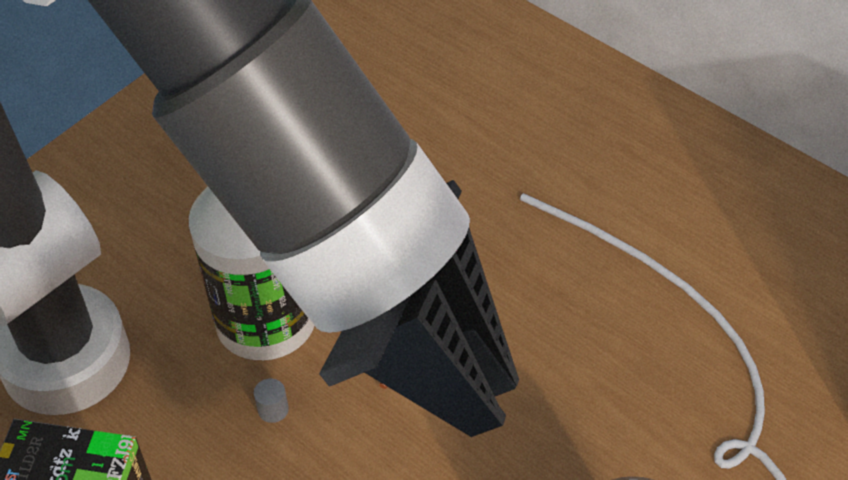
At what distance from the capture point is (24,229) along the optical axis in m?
0.80

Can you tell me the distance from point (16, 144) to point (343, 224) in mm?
398

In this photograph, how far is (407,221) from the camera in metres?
0.44

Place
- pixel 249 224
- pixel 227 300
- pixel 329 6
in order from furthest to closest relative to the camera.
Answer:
pixel 329 6 → pixel 227 300 → pixel 249 224

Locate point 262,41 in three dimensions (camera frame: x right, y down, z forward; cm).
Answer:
(-4.7, -5.7, 42.2)

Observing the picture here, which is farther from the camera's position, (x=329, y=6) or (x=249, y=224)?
(x=329, y=6)

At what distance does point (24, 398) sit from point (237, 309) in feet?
0.47

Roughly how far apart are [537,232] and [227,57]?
575mm

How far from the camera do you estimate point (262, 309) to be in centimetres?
88.4

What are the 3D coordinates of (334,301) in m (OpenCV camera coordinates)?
(-0.027, 0.019, 0.449)

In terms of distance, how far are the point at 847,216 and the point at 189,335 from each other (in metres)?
0.44

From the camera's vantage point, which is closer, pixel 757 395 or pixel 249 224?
pixel 249 224

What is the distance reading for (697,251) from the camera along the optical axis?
0.96 meters

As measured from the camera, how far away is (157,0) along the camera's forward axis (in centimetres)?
41.7

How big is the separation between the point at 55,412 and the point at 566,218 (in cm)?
35.3

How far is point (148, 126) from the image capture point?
105.7 cm

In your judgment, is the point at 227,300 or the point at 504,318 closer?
the point at 227,300

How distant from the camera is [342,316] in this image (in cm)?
45.2

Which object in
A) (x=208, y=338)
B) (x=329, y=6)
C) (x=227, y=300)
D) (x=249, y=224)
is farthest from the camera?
(x=329, y=6)

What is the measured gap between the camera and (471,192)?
100.5cm

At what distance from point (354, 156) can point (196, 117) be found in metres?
0.05

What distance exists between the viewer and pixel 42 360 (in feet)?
2.90

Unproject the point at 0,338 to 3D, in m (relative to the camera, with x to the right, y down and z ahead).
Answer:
(-0.260, 0.061, 0.901)
